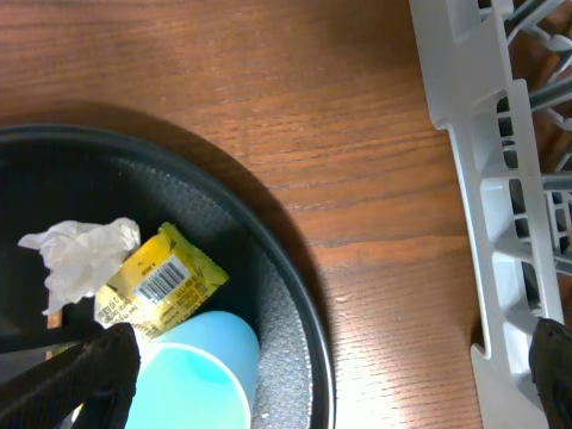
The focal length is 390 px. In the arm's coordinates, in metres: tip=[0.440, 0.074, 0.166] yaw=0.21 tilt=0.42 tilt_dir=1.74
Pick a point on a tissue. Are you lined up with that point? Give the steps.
Tissue: at (84, 249)
Where the gripper would land: (330, 259)
Gap right in the image ≈ -0.146 m
Gap up in the image ≈ 0.011 m
Image right, in the arm's axes = (cos(yaw), sin(yaw)) = (cos(0.21), sin(0.21)) = (0.978, 0.208)
Image up, in the arm's axes = (-sin(yaw), cos(yaw)) = (-0.208, 0.978)
Move = gap right * image right + gap up * image up = -0.146 * (0.978, 0.208) + 0.011 * (-0.208, 0.978) = (-0.145, -0.020) m
Target = tip + move = (0.440, 0.074) + (-0.145, -0.020) = (0.295, 0.054) m
Distance to move = sqrt((-0.145)^2 + (-0.020)^2) = 0.146 m
Lined up (within 0.02 m)? 0.146 >= 0.02, so no
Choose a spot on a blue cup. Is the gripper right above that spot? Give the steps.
Blue cup: at (198, 374)
Where the gripper would land: (330, 259)
Gap right in the image ≈ -0.090 m
Gap up in the image ≈ -0.079 m
Image right, in the arm's axes = (cos(yaw), sin(yaw)) = (cos(0.21), sin(0.21)) = (0.978, 0.208)
Image up, in the arm's axes = (-sin(yaw), cos(yaw)) = (-0.208, 0.978)
Move = gap right * image right + gap up * image up = -0.090 * (0.978, 0.208) + (-0.079) * (-0.208, 0.978) = (-0.072, -0.096) m
Target = tip + move = (0.440, 0.074) + (-0.072, -0.096) = (0.368, -0.022) m
Distance to move = sqrt((-0.072)^2 + (-0.096)^2) = 0.120 m
Lined up (within 0.02 m)? 0.120 >= 0.02, so no
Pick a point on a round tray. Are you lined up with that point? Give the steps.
Round tray: at (44, 174)
Where the gripper would land: (330, 259)
Gap right in the image ≈ -0.194 m
Gap up in the image ≈ 0.058 m
Image right, in the arm's axes = (cos(yaw), sin(yaw)) = (cos(0.21), sin(0.21)) = (0.978, 0.208)
Image up, in the arm's axes = (-sin(yaw), cos(yaw)) = (-0.208, 0.978)
Move = gap right * image right + gap up * image up = -0.194 * (0.978, 0.208) + 0.058 * (-0.208, 0.978) = (-0.202, 0.016) m
Target = tip + move = (0.440, 0.074) + (-0.202, 0.016) = (0.238, 0.090) m
Distance to move = sqrt((-0.202)^2 + 0.016^2) = 0.203 m
Lined up (within 0.02 m)? 0.203 >= 0.02, so no
